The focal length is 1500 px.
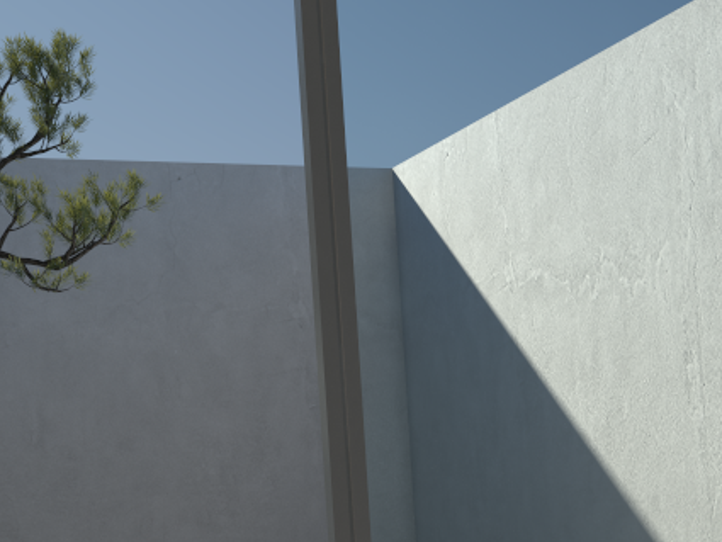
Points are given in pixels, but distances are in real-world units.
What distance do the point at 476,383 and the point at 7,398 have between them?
19.3 ft

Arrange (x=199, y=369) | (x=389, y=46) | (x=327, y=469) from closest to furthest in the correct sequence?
(x=327, y=469) < (x=389, y=46) < (x=199, y=369)

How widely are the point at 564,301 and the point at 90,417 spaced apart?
19.3ft

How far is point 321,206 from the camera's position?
1668 mm

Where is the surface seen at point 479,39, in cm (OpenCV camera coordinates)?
(14, -26, 178)

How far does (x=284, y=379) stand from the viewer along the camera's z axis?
7.80 metres

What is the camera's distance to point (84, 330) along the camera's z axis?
24.5 feet

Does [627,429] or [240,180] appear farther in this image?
[240,180]

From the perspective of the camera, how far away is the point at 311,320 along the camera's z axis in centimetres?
790

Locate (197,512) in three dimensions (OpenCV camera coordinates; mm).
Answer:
(-821, 1209, 7531)

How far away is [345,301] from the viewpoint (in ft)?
5.45

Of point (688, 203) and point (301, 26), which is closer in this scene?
point (301, 26)

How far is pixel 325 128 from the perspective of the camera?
66.4 inches

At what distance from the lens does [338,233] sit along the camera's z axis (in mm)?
1670

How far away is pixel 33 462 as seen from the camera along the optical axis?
729cm

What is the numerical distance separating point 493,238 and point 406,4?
0.92ft

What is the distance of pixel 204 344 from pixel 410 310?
6045 mm

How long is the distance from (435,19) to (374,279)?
312mm

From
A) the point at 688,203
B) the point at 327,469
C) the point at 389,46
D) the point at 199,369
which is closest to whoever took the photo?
the point at 327,469

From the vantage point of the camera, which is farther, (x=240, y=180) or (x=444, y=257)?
(x=240, y=180)

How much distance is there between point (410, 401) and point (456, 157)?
0.95ft

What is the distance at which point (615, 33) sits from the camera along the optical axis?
185 cm

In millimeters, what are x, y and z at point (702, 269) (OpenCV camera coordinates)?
(421, -3, 1849)
